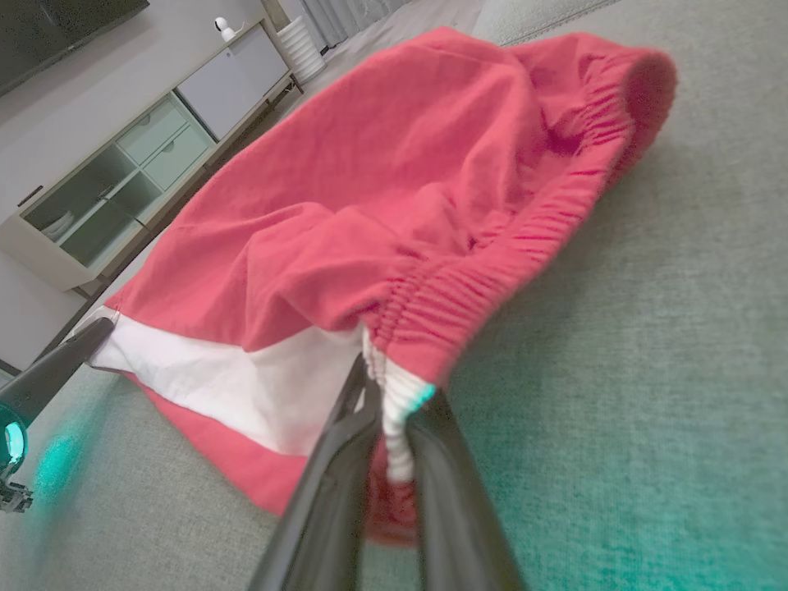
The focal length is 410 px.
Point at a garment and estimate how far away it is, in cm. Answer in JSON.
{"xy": [387, 190], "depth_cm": 18.3}
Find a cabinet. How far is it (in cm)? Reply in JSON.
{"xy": [133, 181], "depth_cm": 187.1}
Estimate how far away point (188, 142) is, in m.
2.050
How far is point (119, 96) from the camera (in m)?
2.065
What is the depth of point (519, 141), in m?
0.129
